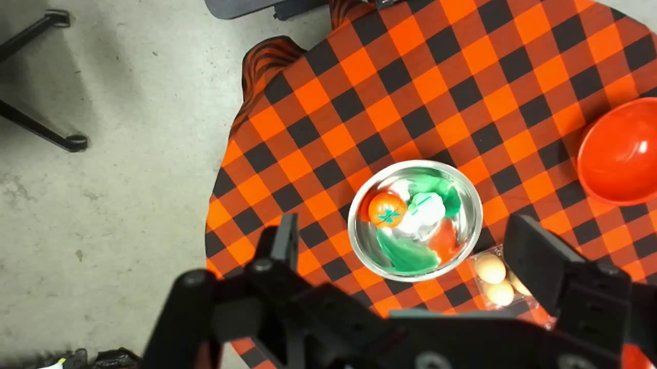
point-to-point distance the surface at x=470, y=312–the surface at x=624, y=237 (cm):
29.4
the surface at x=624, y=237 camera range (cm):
65.5
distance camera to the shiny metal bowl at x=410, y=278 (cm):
59.6
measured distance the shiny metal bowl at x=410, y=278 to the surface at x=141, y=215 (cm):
124.8
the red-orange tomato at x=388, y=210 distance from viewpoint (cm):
60.2
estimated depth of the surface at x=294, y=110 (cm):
59.1
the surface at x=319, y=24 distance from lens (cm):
123.9
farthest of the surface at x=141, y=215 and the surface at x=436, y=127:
surface at x=141, y=215
